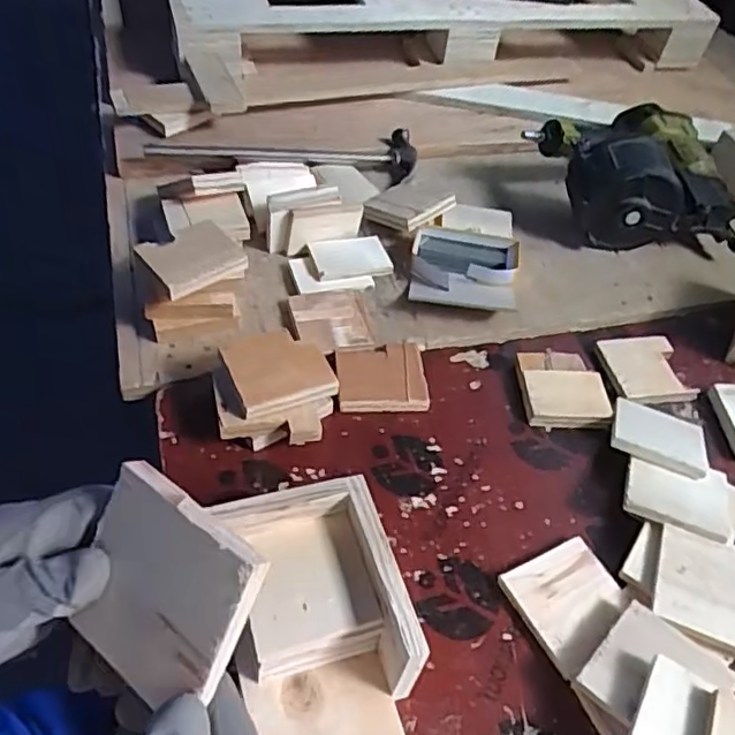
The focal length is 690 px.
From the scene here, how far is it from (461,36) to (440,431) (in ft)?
2.167

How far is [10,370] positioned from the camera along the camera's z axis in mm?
1231

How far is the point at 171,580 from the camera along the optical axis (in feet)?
1.000

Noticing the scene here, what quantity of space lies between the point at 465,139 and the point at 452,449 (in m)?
0.514

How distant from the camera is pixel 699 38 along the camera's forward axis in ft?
3.854

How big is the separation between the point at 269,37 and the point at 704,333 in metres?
0.682

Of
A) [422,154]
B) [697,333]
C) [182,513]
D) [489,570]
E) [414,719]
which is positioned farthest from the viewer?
[422,154]

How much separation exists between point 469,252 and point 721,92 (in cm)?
71.1

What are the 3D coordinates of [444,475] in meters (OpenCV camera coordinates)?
(0.072, 0.101, 0.646)

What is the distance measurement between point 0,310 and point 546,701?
44.23 inches

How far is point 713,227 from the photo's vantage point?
875 mm

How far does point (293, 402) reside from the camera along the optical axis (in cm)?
61.5

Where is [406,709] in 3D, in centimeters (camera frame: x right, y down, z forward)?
(2.8, 25.2, 50.8)

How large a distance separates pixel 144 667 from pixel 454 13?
98.1 centimetres

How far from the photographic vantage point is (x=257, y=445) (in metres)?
0.632

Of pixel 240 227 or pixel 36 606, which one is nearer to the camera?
pixel 36 606

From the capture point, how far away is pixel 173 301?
686mm

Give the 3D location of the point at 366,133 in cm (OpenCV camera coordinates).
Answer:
(-0.1, -33.1, 97.4)

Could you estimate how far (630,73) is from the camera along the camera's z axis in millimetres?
1139

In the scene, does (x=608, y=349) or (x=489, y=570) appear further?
(x=608, y=349)

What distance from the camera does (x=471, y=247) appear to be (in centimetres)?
82.4

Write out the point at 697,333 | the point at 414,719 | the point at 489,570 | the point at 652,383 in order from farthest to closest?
the point at 697,333 > the point at 652,383 > the point at 489,570 > the point at 414,719

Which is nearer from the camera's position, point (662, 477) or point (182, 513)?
point (182, 513)
